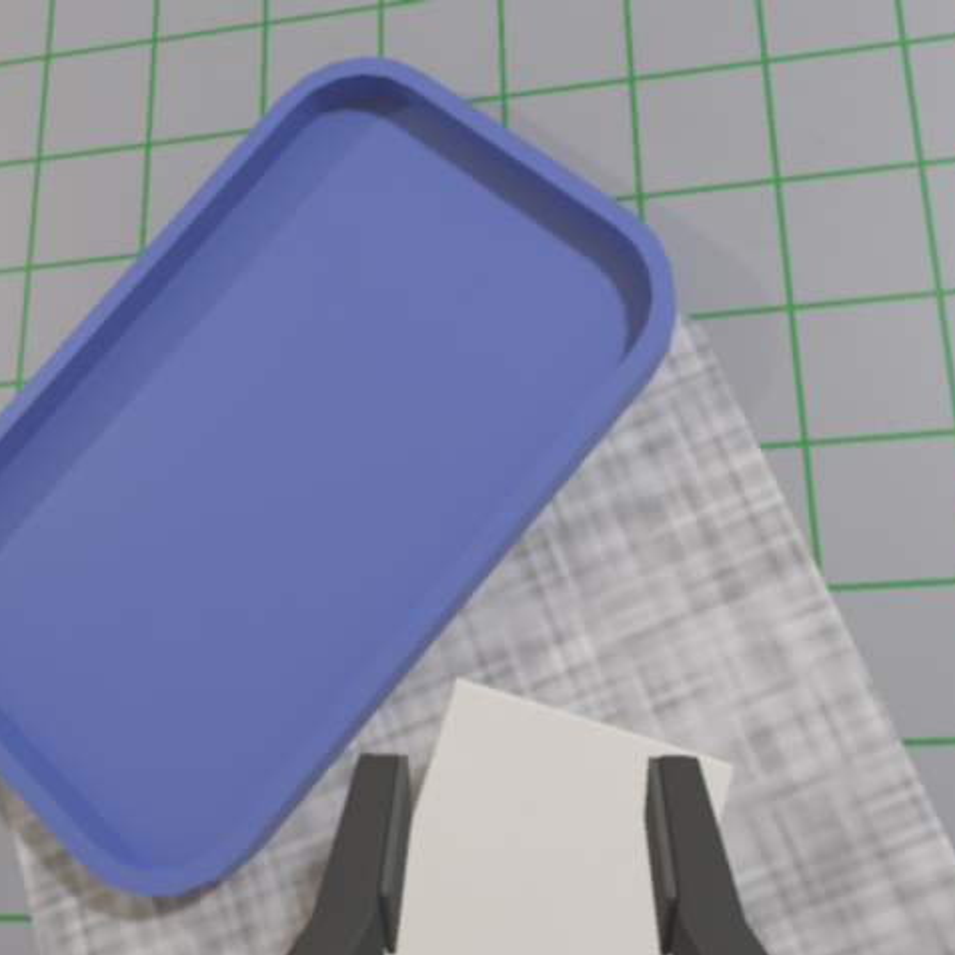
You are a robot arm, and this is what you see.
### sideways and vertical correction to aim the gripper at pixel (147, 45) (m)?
left: 0.160, up: 0.034

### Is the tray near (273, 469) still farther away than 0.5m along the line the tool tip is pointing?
Nope

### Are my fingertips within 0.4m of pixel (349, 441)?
Yep

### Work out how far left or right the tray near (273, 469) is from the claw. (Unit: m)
left: 0.091

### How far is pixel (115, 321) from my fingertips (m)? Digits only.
0.317

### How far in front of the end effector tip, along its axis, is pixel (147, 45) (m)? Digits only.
0.373

